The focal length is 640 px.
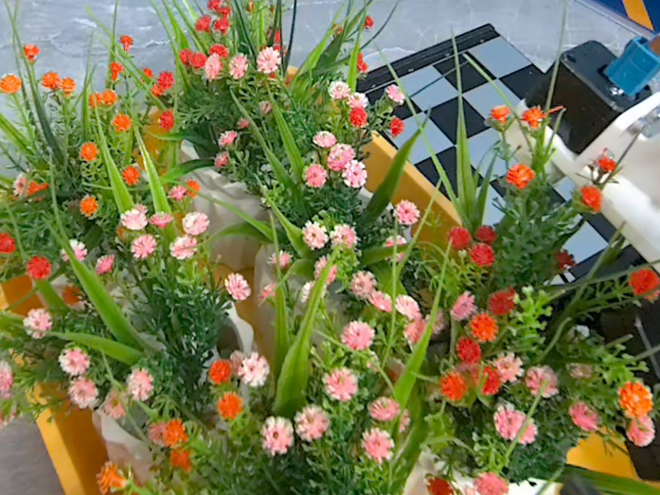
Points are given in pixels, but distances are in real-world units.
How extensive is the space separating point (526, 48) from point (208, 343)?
1.469ft

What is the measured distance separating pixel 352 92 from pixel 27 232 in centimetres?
16.8

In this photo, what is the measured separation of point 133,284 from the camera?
10.35 inches

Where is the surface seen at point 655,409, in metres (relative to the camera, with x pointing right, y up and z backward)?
(0.108, -0.049, -0.243)

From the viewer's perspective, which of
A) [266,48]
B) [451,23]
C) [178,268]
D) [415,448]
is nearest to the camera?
[415,448]

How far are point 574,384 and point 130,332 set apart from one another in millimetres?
160

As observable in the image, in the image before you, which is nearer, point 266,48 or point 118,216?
point 118,216

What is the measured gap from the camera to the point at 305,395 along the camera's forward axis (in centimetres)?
22.2

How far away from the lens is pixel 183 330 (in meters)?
0.258

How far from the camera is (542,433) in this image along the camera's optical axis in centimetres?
23.9

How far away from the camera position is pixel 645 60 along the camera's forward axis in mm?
254

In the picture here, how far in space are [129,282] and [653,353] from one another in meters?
0.196

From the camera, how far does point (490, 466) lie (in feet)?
0.754

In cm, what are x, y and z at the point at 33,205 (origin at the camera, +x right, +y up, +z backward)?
(-13.3, 1.7, -26.8)

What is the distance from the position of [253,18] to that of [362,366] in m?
0.191

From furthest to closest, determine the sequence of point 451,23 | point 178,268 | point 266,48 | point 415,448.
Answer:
point 451,23 → point 266,48 → point 178,268 → point 415,448

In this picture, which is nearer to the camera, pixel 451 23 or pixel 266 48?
pixel 266 48

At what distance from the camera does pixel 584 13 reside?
62.0 centimetres

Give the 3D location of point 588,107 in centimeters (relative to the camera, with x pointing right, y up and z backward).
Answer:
(9.6, 5.1, -25.3)

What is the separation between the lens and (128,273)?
0.866ft

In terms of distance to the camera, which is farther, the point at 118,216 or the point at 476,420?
the point at 118,216

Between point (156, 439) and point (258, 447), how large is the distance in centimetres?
4.1

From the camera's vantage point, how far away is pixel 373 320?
242mm
